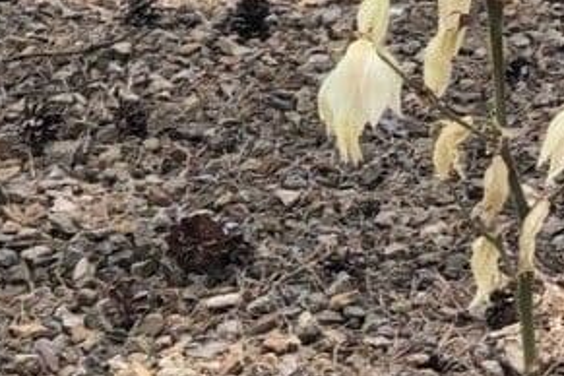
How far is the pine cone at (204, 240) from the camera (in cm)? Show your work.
Endpoints: (167, 246), (251, 246)
Real span ≈ 16.5 cm
Span in pixels = 251 - 167 = 84 px
Focal length ≈ 2180 px
Depth = focal length * real span / span in pixels = 2180 * 16.5 / 84 = 428.2 cm
